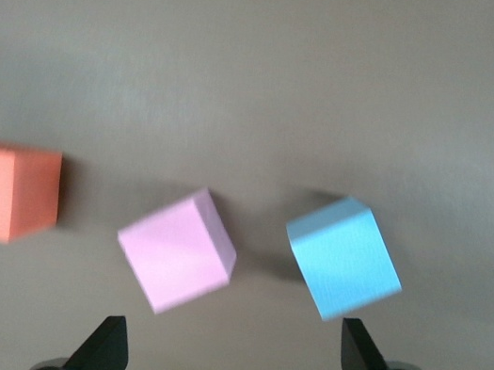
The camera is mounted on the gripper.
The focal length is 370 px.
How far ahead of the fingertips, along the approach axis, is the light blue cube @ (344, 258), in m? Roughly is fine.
0.09 m along the approach axis.

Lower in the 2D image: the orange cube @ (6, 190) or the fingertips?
The fingertips are lower in the 2D image.

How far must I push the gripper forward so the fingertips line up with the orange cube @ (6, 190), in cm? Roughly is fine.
9 cm or so.

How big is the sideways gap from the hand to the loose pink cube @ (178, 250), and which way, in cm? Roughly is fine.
That's 4 cm left.

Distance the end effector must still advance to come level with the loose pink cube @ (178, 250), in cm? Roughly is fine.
9 cm forward.

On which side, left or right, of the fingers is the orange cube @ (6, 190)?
Left, that's it.

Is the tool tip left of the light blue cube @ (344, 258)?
Yes.

